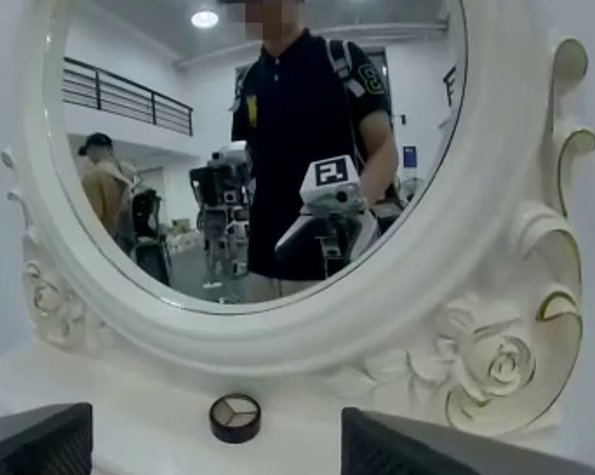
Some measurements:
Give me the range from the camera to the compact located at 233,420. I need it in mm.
211 millimeters
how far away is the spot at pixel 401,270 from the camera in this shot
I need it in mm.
184 millimeters
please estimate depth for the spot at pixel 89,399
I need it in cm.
19.9 centimeters
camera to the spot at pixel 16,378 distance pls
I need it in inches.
7.5 inches
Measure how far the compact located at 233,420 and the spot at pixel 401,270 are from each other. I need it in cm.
19.8 centimeters
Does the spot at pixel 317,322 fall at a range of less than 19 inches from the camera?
Yes
